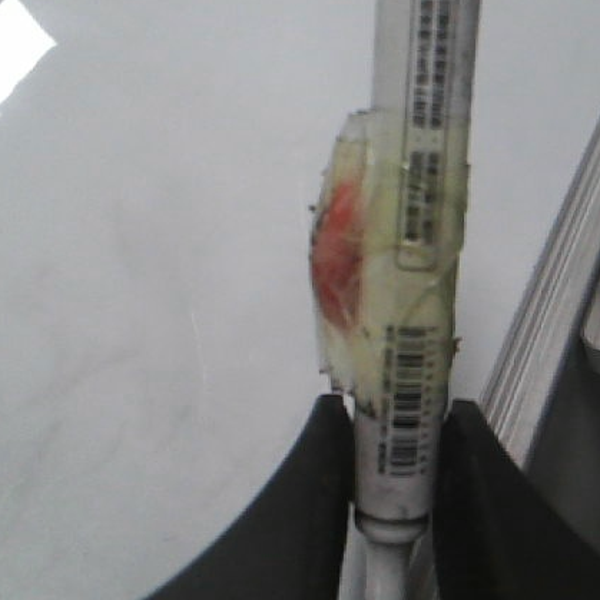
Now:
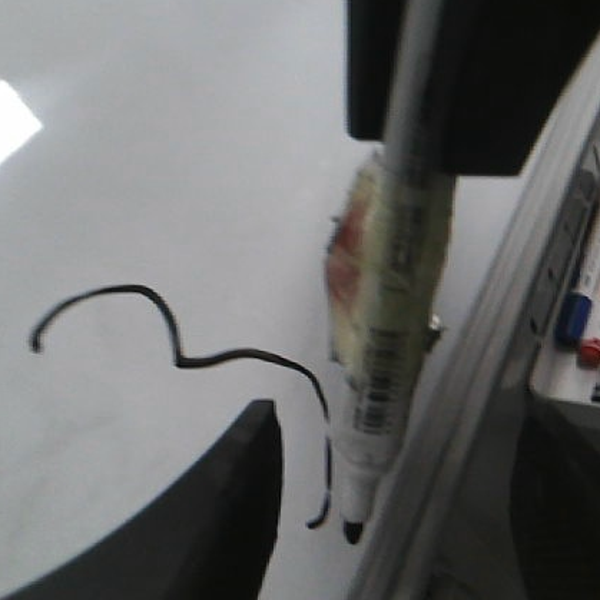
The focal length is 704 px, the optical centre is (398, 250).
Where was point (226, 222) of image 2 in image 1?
[266, 130]
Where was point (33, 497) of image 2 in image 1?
[38, 444]
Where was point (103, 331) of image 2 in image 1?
[122, 251]
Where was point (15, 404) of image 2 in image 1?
[16, 333]
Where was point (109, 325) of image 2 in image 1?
[129, 244]
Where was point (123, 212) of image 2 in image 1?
[145, 112]
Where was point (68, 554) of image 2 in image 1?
[79, 513]
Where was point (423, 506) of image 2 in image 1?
hidden
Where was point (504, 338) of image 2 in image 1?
[585, 279]
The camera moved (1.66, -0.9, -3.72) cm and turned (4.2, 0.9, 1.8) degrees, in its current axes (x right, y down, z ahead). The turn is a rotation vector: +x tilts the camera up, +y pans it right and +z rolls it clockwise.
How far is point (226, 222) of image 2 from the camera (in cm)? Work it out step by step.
In image 1: (266, 130)
Lens distortion: small
Without the rotation = (266, 130) rotated by (-4.2, -0.9, -1.8) degrees = (253, 187)
Shift in y = 187 - 222 = -35 px
Pixels from centre = 187 - 250 = -63 px
Depth = (focal length · move down - pixels from centre · move ahead) / shift = (704 · (-0.9) - (-63) · (-3.72)) / (-35) = (-633.6 - 234.36) / (-35) = -867.96 / (-35) = 24.8 cm
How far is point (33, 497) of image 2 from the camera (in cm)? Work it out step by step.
In image 1: (38, 444)
Lens distortion: small
Without the rotation = (38, 444) rotated by (-4.2, -0.9, -1.8) degrees = (22, 515)
Shift in y = 515 - 497 = 18 px
Pixels from centre = 515 - 250 = 265 px
Depth = (focal length · move down - pixels from centre · move ahead) / shift = (704 · (-0.9) - 265 · (-3.72)) / 18 = (-633.6 - (-985.8)) / 18 = 352.2 / 18 = 19.6 cm
